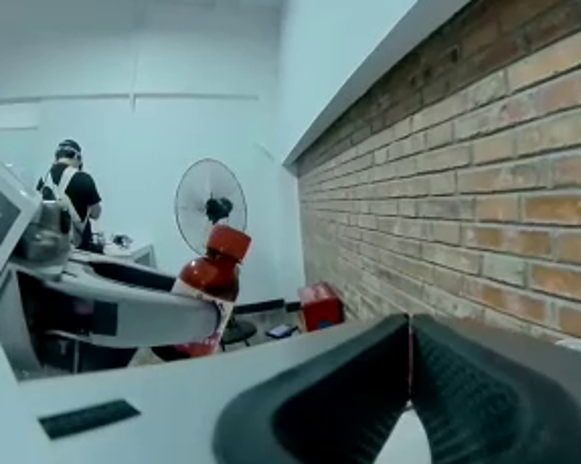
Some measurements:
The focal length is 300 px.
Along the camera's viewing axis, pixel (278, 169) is 2967 millimeters out.
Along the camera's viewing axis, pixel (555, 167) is 319 millimeters out.
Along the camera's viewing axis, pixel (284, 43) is 2375 millimeters out.
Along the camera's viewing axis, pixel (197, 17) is 2839 millimeters out.
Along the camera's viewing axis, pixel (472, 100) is 478 millimeters out.
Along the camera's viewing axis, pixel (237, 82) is 2896 millimeters out.
